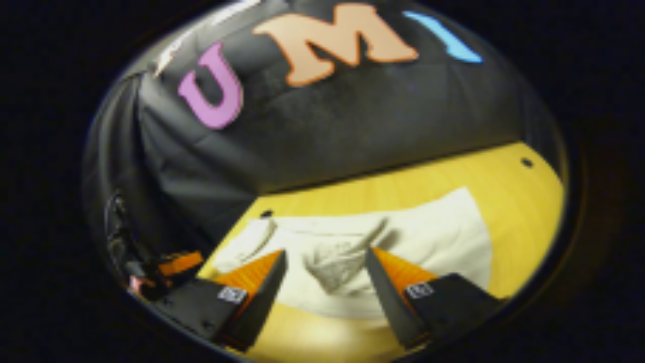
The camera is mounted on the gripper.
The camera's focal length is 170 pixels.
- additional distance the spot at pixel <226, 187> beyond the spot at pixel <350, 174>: 0.12 metres
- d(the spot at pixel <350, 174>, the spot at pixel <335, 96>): 0.27 metres
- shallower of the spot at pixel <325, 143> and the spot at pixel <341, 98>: the spot at pixel <341, 98>
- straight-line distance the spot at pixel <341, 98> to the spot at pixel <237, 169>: 0.46 metres
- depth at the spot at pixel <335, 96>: 0.35 metres
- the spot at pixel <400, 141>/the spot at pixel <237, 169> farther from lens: the spot at pixel <237, 169>
